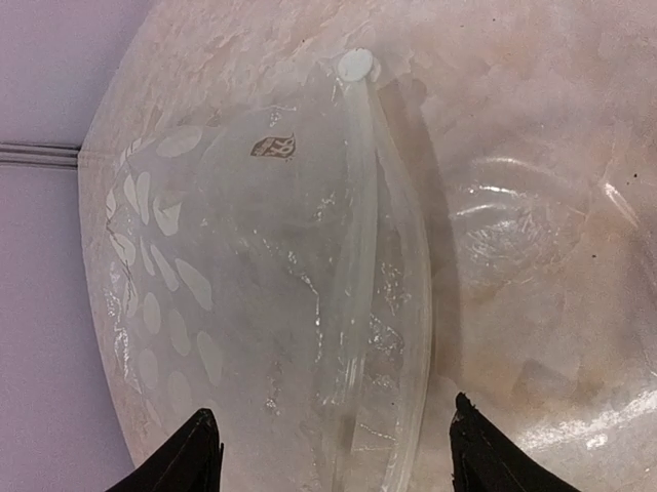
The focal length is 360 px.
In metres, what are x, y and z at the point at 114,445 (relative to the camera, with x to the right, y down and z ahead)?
(-0.346, 0.319, 0.451)

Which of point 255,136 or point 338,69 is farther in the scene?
point 255,136

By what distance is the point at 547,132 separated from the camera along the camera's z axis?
118 millimetres

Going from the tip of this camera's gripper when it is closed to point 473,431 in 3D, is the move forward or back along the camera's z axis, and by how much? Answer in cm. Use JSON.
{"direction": "back", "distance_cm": 1.9}

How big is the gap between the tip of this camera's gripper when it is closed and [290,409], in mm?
123

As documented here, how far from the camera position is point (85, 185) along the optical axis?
51.0cm

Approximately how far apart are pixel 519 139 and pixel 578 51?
0.047 metres

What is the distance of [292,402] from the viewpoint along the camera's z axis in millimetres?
204

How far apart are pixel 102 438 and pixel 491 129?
25.01 inches

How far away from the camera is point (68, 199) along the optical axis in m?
0.566

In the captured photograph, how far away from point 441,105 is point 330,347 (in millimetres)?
130

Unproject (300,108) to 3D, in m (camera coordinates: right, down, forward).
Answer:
(-0.017, -0.079, 0.197)

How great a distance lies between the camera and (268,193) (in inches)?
8.21

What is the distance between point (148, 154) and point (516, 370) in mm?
351

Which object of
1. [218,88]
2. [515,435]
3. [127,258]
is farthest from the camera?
[127,258]

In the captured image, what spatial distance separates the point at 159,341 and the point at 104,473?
341 mm

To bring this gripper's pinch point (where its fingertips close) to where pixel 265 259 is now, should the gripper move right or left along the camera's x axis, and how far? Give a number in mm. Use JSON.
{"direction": "left", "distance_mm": 39}

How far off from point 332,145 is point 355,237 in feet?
0.162

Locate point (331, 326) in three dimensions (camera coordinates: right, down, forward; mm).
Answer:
(1, 41, 184)

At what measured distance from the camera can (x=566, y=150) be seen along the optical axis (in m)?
0.114

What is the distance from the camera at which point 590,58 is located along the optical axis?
10.3 centimetres

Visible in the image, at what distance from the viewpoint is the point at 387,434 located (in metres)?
0.163

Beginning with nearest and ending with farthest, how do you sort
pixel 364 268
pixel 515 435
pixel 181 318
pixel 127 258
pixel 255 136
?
pixel 515 435 → pixel 364 268 → pixel 255 136 → pixel 181 318 → pixel 127 258

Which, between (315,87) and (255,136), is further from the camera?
(255,136)

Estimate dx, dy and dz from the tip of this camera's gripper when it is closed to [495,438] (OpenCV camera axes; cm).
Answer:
(3.8, -0.6, -2.3)

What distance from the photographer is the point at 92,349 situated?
19.69 inches
